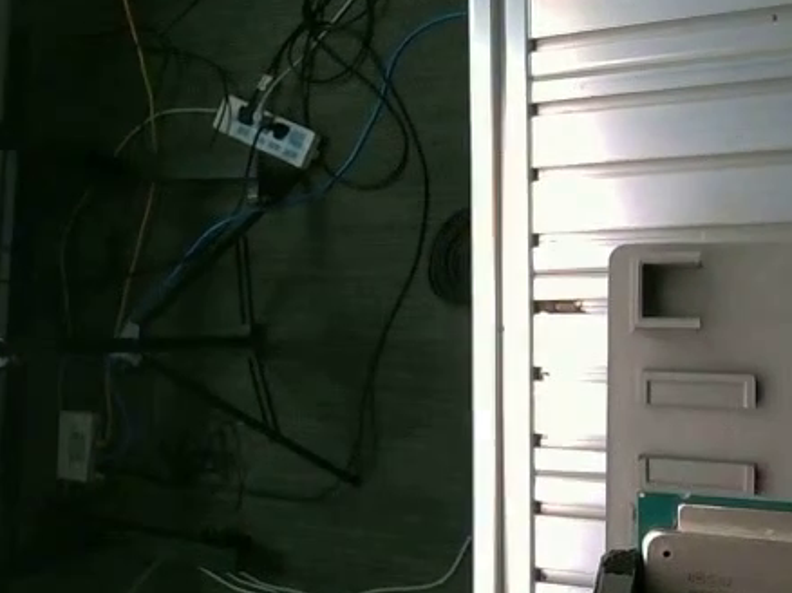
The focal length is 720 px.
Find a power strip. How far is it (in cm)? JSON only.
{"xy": [284, 140], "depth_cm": 141.1}
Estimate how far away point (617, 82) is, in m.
0.40
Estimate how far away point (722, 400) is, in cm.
30.3
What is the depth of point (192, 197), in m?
1.49
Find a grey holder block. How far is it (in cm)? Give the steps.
Pixel: (653, 272)
Edge pixels: (666, 254), (666, 329)
Size in pixels = 329 − 254 = 75 px
Real size ≈ 3.3 cm
Depth = focal length × real size ÷ size in pixels = 720 × 3.3 ÷ 75 = 31.7 cm
